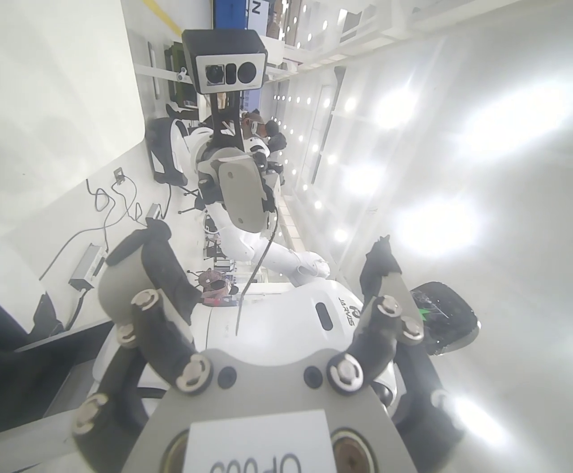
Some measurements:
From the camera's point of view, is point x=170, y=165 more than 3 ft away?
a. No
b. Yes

b

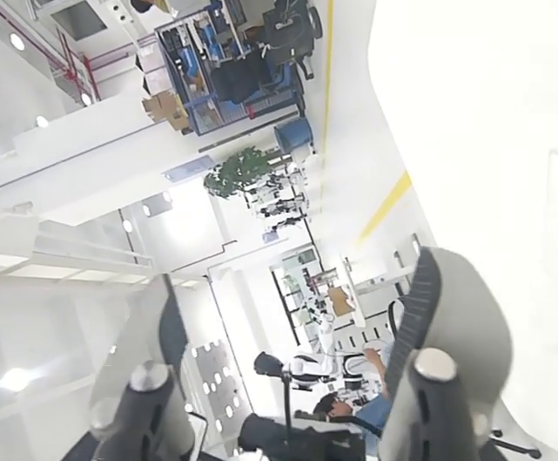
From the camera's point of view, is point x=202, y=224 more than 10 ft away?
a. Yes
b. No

a

